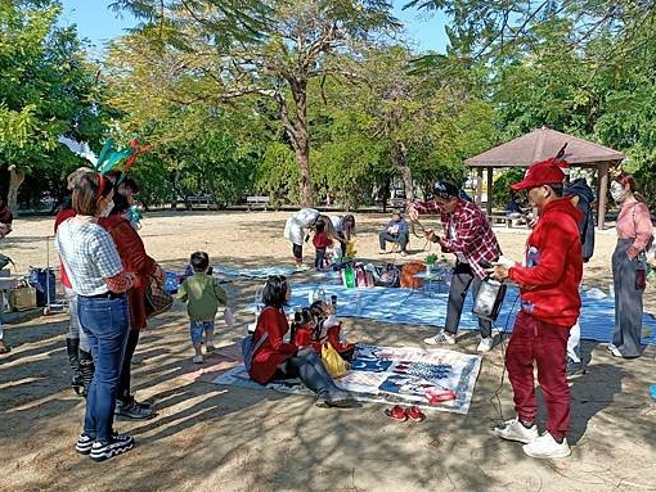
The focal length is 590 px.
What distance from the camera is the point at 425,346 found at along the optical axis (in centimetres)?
582

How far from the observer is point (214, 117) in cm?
1675

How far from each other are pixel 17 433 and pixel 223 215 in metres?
25.0

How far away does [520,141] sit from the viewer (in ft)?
53.0

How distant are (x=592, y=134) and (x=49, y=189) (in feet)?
79.7

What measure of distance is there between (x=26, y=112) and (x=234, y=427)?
19819 millimetres

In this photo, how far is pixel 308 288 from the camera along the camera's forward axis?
9026 millimetres

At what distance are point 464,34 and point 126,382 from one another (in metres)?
3.77

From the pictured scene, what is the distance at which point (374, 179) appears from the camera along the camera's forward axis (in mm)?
31072

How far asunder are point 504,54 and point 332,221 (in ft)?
20.3

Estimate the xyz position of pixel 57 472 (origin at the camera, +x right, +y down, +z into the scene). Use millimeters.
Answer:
(-1498, 1253, 3313)

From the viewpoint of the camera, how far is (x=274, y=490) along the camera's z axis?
10.2ft

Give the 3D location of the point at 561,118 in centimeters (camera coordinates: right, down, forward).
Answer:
(892, -487, 2257)

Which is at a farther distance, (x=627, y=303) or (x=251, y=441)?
(x=627, y=303)

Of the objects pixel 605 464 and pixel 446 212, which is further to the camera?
pixel 446 212

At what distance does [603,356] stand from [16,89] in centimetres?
2188

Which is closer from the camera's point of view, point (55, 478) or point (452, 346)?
point (55, 478)

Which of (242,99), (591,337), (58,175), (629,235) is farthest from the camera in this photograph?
(58,175)

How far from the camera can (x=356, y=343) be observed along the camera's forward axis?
595 cm

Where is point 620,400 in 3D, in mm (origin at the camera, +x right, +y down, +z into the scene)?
(2201, 1161, 4408)

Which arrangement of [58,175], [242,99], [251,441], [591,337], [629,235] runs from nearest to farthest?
[251,441]
[629,235]
[591,337]
[242,99]
[58,175]

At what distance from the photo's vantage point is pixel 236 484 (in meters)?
3.15

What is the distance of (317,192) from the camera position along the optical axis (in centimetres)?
3134
